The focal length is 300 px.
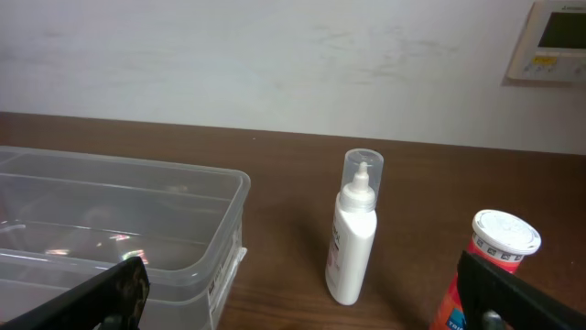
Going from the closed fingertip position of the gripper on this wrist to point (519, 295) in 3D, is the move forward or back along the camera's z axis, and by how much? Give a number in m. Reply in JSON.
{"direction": "back", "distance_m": 0.029}

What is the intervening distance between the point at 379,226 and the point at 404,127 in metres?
0.303

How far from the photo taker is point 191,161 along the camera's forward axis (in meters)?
0.508

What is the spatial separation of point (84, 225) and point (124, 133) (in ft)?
0.985

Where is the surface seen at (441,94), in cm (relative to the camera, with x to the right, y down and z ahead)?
(29.2, -13.3, 56.9)

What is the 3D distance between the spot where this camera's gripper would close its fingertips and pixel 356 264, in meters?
0.172

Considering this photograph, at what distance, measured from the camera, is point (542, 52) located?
0.516 metres

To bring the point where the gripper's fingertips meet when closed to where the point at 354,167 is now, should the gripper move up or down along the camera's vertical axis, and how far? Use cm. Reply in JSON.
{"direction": "up", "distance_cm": 3.2}

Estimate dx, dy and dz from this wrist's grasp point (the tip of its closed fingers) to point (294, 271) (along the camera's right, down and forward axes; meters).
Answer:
(0.004, 0.077, 0.215)

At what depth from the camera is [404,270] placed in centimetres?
31.8

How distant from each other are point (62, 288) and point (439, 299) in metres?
0.317

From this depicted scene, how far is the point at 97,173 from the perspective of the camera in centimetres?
30.3

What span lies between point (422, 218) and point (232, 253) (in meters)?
0.263

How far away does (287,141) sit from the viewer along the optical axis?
23.34 inches

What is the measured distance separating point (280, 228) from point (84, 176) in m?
0.221

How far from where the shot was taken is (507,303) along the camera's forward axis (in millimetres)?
68

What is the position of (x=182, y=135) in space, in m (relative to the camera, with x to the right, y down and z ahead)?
(-0.219, -0.058, 0.602)

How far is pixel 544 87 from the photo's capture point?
546mm

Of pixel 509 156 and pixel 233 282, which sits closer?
pixel 233 282

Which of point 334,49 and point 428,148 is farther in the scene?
point 428,148

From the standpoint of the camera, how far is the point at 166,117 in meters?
0.648

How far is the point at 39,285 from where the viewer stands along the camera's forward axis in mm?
201

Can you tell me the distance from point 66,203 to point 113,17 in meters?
0.402

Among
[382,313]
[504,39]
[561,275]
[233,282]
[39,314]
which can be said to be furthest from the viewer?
[504,39]

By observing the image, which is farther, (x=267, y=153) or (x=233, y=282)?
(x=267, y=153)

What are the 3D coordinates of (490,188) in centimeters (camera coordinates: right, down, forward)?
(32.1, 3.9, 47.4)

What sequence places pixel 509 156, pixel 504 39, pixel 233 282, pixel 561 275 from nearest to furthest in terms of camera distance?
pixel 233 282 < pixel 561 275 < pixel 504 39 < pixel 509 156
